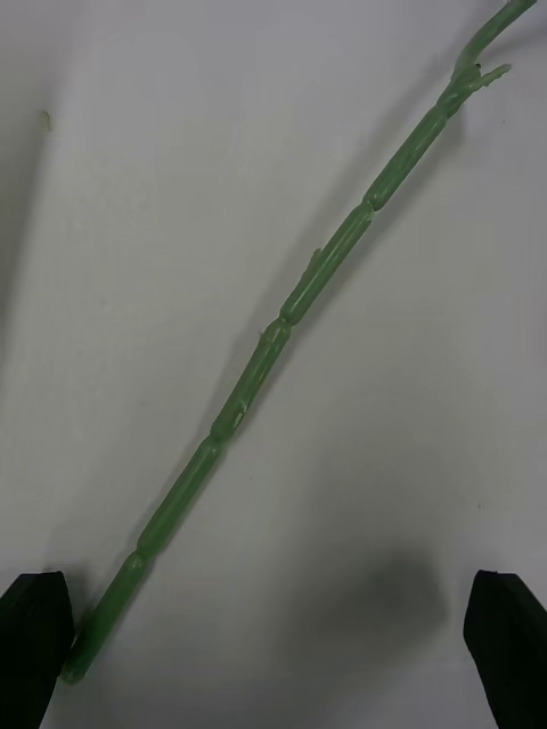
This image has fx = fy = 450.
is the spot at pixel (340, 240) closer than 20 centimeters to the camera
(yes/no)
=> yes
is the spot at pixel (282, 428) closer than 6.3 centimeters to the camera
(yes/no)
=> no
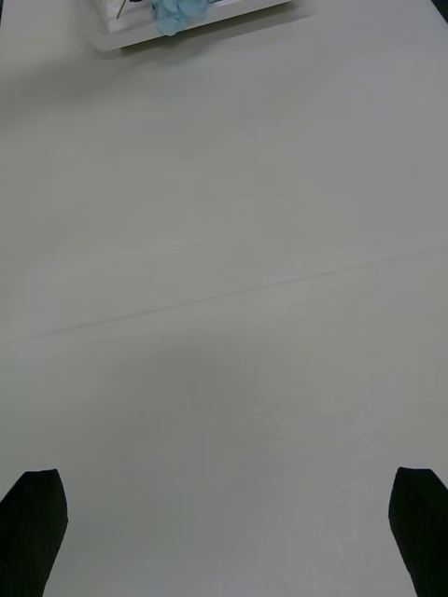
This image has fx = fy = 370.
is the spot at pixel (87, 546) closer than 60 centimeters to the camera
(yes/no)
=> yes
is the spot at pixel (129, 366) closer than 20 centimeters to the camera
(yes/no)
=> no
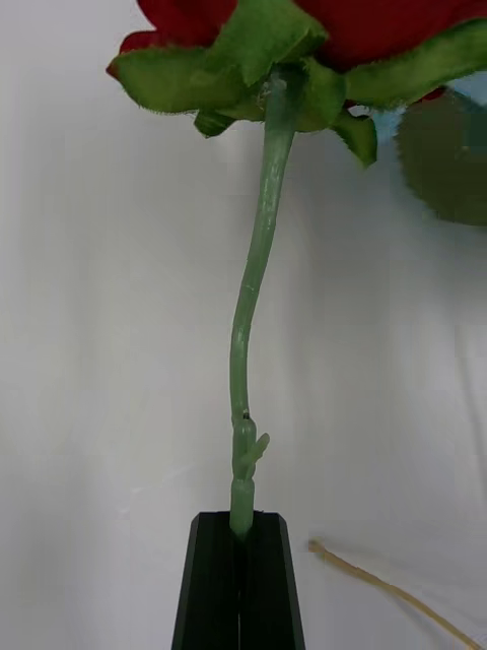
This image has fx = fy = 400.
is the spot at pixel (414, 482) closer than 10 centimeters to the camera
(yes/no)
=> no
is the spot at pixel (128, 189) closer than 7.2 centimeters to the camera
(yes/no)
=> no
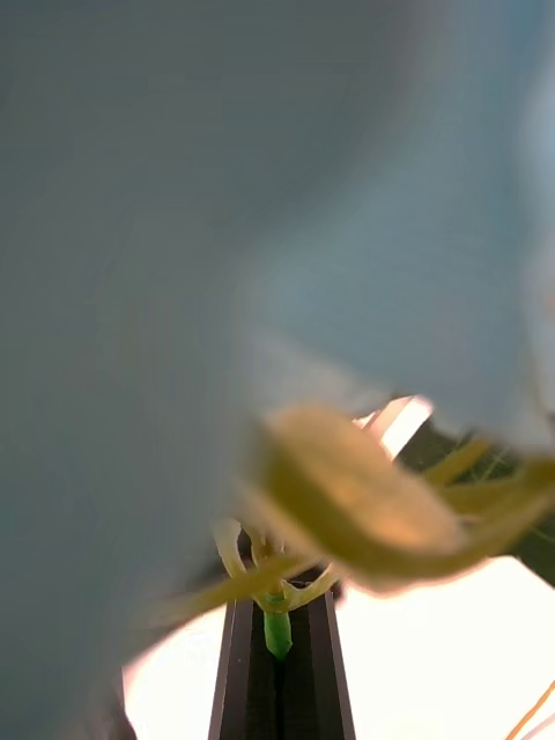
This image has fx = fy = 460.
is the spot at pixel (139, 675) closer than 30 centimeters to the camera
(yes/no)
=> no
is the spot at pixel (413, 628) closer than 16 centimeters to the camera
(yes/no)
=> no
